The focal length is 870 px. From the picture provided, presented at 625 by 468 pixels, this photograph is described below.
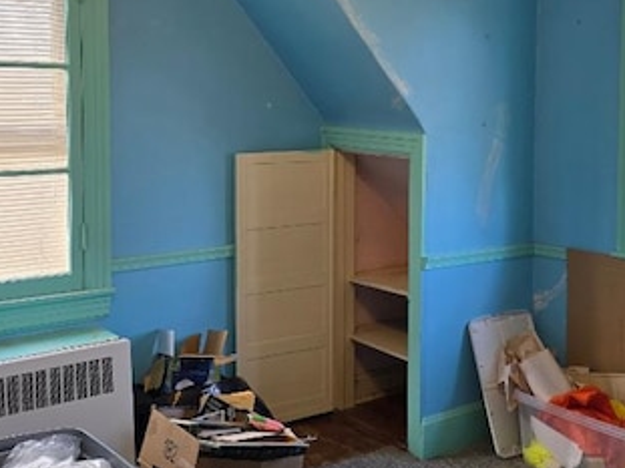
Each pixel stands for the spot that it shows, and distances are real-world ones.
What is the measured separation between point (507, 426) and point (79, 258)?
1.95 meters

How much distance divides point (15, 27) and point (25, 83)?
21 cm

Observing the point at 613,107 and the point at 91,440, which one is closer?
the point at 91,440

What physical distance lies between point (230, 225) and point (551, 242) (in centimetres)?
148

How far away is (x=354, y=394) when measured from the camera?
14.3ft

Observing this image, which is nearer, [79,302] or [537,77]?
[79,302]

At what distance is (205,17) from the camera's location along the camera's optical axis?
359 centimetres

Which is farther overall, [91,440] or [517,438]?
[517,438]

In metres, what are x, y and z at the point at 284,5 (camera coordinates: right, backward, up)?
(-0.11, -3.48, 0.93)

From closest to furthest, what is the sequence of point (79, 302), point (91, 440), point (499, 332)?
1. point (91, 440)
2. point (79, 302)
3. point (499, 332)

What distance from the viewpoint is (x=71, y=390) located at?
3.11 m

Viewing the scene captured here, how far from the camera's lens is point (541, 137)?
13.1ft

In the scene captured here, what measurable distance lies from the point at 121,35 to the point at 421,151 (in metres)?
1.30

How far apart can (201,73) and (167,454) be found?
5.26 feet

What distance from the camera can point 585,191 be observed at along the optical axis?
3.84 meters

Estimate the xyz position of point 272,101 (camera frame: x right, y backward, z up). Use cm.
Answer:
(-18, -386, 59)

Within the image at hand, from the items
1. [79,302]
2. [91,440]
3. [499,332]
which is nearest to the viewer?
[91,440]

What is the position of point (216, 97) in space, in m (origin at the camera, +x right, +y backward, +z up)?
(-0.41, -3.67, 0.58)

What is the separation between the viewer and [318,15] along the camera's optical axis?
338 cm

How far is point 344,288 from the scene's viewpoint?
422cm

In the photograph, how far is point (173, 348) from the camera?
11.8 ft

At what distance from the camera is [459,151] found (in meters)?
3.72

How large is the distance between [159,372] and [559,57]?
7.26 ft
